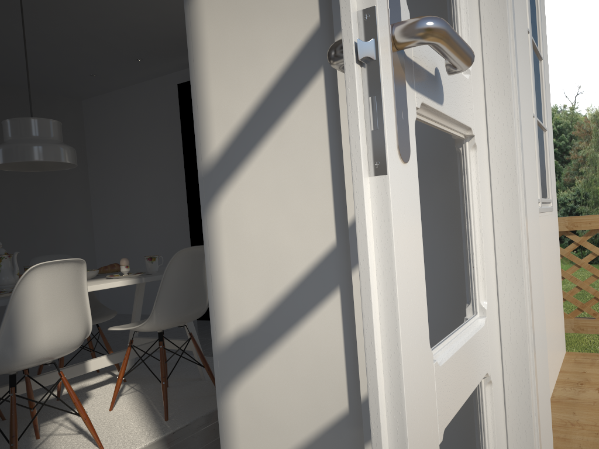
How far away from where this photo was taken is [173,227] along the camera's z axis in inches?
220

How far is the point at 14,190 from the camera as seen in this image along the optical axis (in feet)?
17.9

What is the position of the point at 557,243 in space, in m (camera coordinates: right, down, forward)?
(1.83, -0.01, 3.69)

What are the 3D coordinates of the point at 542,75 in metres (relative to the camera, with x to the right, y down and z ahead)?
(1.60, -1.12, 3.42)

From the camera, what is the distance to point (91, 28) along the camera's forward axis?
415cm

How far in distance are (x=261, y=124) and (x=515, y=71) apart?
2.22 ft

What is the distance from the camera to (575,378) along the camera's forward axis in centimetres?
325

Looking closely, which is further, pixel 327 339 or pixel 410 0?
pixel 327 339

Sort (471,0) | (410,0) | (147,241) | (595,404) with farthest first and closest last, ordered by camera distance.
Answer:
(147,241) → (595,404) → (410,0) → (471,0)

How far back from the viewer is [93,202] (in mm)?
6243

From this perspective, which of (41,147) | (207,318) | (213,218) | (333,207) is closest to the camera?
(333,207)

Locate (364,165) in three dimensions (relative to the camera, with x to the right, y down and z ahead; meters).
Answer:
(0.07, -0.09, 0.57)

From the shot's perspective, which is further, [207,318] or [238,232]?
[207,318]

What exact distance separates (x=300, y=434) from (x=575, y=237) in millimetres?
3442

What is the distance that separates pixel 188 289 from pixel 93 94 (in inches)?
173

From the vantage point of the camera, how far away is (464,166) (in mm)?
959

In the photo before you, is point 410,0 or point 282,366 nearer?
point 410,0

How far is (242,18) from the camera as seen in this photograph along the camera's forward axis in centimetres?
145

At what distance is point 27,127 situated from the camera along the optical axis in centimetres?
243

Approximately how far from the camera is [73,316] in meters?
2.00

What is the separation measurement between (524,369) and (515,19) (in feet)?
2.33

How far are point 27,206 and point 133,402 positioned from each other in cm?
375

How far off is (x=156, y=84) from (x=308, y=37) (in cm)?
465
